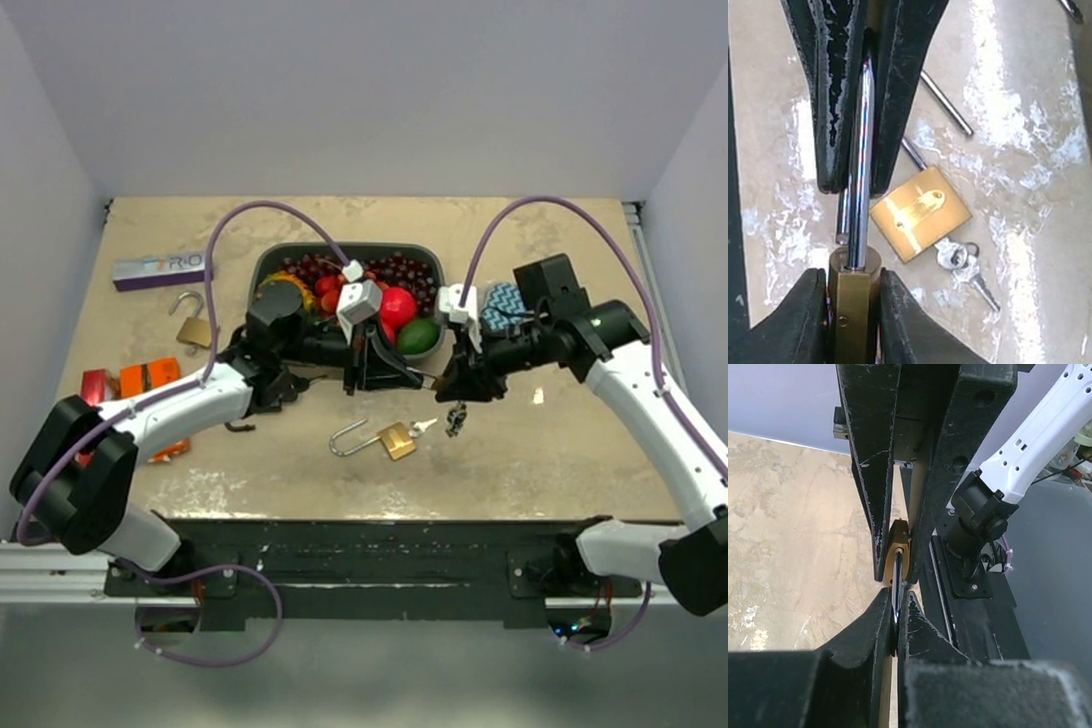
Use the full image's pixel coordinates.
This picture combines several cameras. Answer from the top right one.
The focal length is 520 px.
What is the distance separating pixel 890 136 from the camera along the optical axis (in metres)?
0.122

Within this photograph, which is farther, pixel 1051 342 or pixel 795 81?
pixel 795 81

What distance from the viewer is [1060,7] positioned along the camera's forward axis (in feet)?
1.278

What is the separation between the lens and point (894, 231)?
351mm

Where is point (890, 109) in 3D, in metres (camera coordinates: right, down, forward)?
(-0.005, -0.016, 0.118)

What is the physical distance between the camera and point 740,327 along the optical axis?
1.191ft

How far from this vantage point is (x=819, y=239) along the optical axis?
0.369 m

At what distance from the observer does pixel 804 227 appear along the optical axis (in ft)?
1.219

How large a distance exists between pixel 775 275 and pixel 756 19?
199 millimetres

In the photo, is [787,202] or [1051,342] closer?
[1051,342]

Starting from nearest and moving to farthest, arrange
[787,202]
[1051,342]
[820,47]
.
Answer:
1. [820,47]
2. [1051,342]
3. [787,202]

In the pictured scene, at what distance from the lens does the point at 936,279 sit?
359mm

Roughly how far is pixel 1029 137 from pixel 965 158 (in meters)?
0.046

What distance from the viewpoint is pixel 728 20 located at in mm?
407

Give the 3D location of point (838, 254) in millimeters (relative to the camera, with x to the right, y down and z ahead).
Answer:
(-17, 17, 122)
